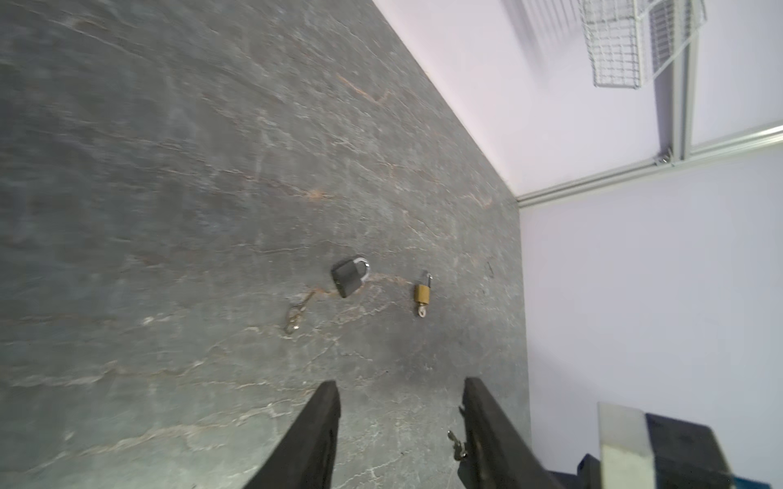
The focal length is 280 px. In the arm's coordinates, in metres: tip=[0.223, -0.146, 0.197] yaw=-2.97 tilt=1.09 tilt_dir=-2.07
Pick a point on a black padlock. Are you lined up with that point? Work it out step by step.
Black padlock: at (349, 276)
Where the gripper would land, going straight down: (205, 363)
Offset right in the image ≈ 0.122 m
Offset up in the image ≈ 0.077 m
Image right, in the arm's axes = (cos(yaw), sin(yaw)) = (cos(-2.97), sin(-2.97)) = (-0.985, -0.171)
Image up, in the arm's axes = (-sin(yaw), cos(yaw)) = (0.171, -0.985)
Move = offset right × image right + offset up × image up = 0.122 × (-0.985, -0.171) + 0.077 × (0.171, -0.985) = (-0.107, -0.097) m
Target = tip + move = (0.223, -0.146) + (-0.107, -0.097) = (0.116, -0.243) m
Distance to move = √((-0.107)² + (-0.097)²) = 0.144 m
Lined up (within 0.02 m)? 0.144 ≥ 0.02, so no
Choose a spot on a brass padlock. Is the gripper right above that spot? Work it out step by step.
Brass padlock: at (422, 289)
Where the gripper would land, going straight down: (205, 363)
Offset right in the image ≈ 0.263 m
Offset up in the image ≈ 0.077 m
Image right, in the arm's axes = (cos(yaw), sin(yaw)) = (cos(-2.97), sin(-2.97)) = (-0.985, -0.171)
Image up, in the arm's axes = (-sin(yaw), cos(yaw)) = (0.171, -0.985)
Move = offset right × image right + offset up × image up = 0.263 × (-0.985, -0.171) + 0.077 × (0.171, -0.985) = (-0.246, -0.121) m
Target = tip + move = (0.223, -0.146) + (-0.246, -0.121) = (-0.023, -0.267) m
Distance to move = √((-0.246)² + (-0.121)²) = 0.274 m
Lined up (within 0.02 m)? 0.274 ≥ 0.02, so no
